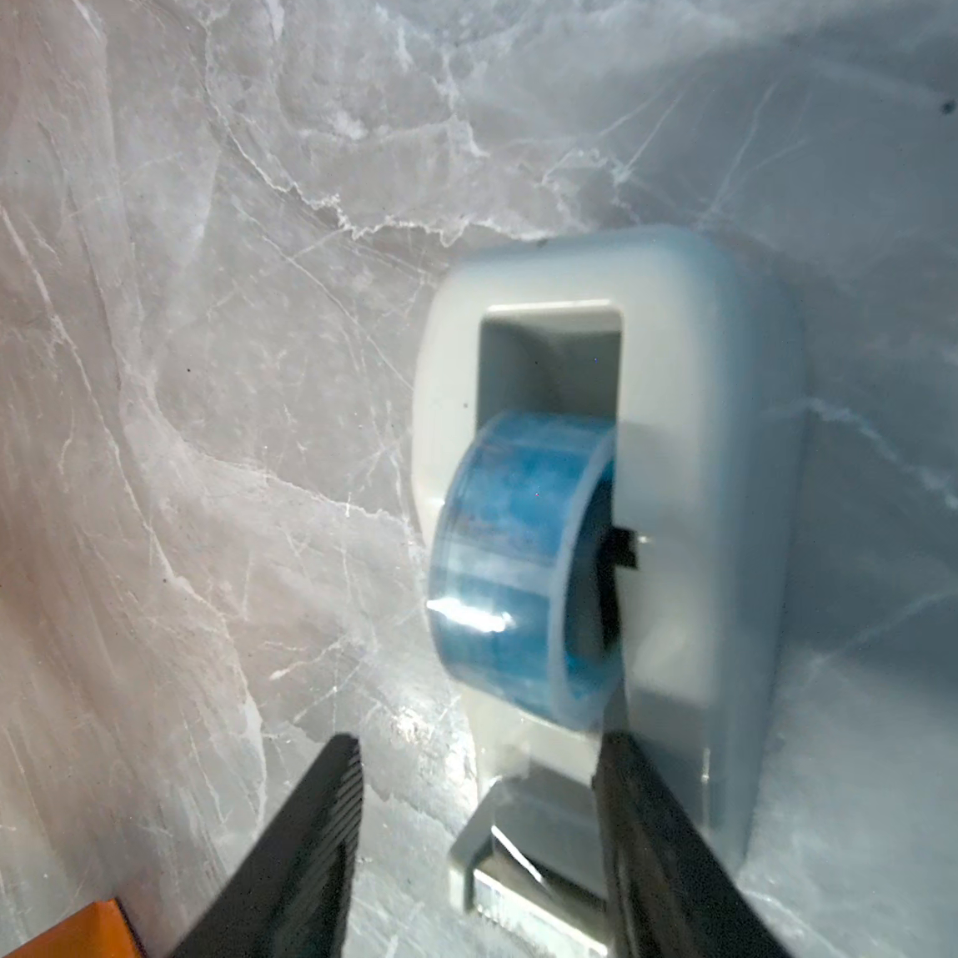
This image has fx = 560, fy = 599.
Operator: How much distance separates the camera from the blue roll?
[A] 3.0 inches
[B] 1.9 inches
Robot: [A]
Operator: Quick check: width of the blue roll?
[A] 1.0 inches
[B] 1.6 inches
[C] 2.3 inches
Robot: [A]
